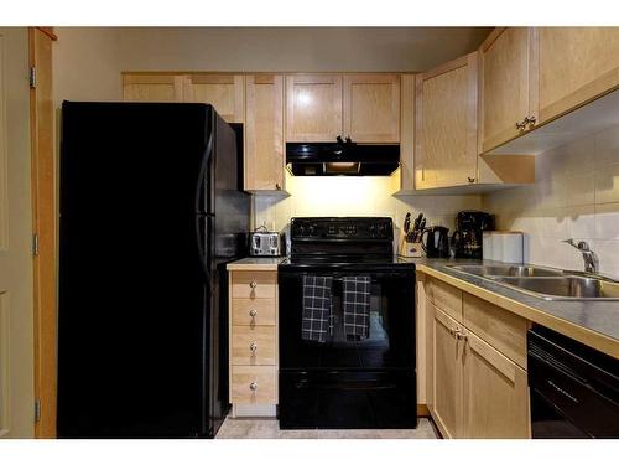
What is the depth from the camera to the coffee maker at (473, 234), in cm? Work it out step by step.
Edge pixels: (473, 210), (473, 259)
True size across the line of sight ≈ 32.9 cm
Size in pixels = 259 − 210 = 49 px
Focal length ≈ 350 px
Distance from the camera = focal length × true size ÷ size in pixels = 350 × 32.9 ÷ 49 = 235.0 cm
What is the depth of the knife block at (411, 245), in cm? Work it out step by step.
Edge pixels: (398, 251), (425, 251)
True size across the line of sight ≈ 18.4 cm
Size in pixels = 425 − 398 = 27 px
Distance from the camera = focal length × true size ÷ size in pixels = 350 × 18.4 ÷ 27 = 238.5 cm
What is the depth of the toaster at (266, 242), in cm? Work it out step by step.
Edge pixels: (249, 244), (283, 244)
True size across the line of sight ≈ 23.2 cm
Size in pixels = 283 − 249 = 34 px
Distance from the camera = focal length × true size ÷ size in pixels = 350 × 23.2 ÷ 34 = 238.8 cm
